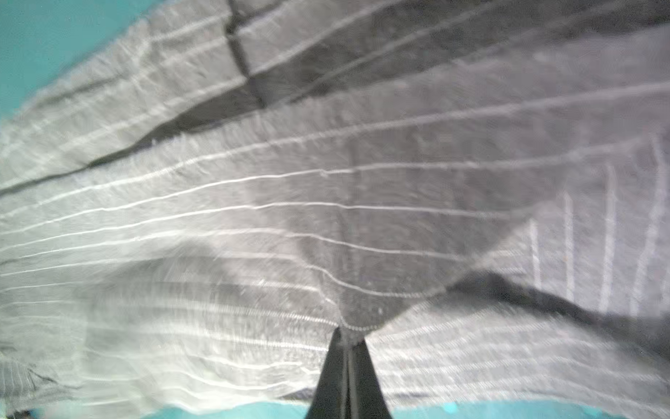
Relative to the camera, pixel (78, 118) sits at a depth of 11.7 cm.
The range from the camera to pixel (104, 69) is 10.8 cm.
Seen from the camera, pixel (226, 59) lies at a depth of 9.4 cm.
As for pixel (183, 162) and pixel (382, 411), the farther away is pixel (183, 162).
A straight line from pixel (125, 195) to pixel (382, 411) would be 14.0 cm long.
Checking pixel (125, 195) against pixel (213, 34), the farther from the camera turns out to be pixel (125, 195).
